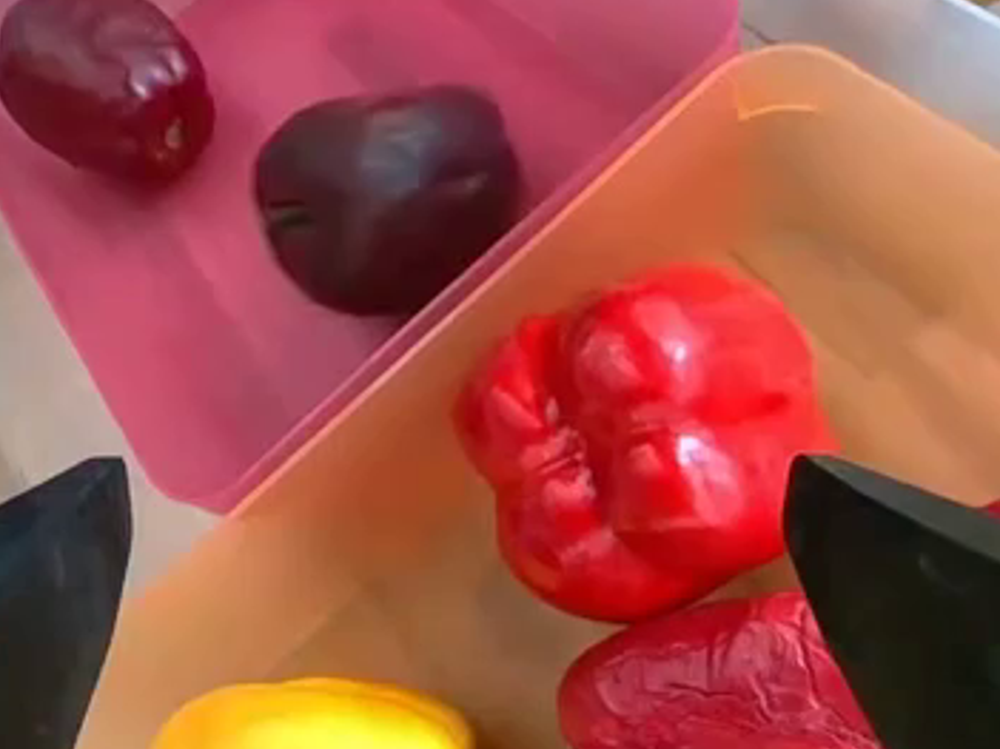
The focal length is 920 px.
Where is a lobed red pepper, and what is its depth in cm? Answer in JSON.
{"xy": [642, 440], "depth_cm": 17.2}
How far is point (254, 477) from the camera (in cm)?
22.0
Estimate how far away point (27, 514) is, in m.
0.088
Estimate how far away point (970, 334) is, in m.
0.231
